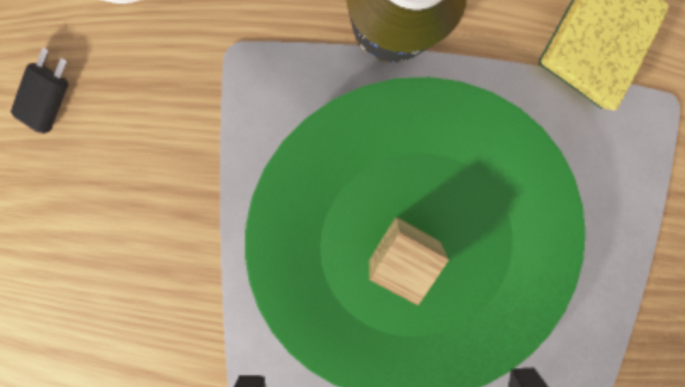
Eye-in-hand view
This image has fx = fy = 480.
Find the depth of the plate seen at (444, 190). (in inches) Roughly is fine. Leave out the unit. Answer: 14
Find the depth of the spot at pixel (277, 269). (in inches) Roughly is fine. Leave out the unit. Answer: 14
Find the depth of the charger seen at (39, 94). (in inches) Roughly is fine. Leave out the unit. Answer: 13
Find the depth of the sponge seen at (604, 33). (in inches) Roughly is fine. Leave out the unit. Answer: 11
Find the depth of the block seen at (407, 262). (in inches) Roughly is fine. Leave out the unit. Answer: 12
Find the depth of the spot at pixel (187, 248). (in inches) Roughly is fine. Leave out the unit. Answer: 15
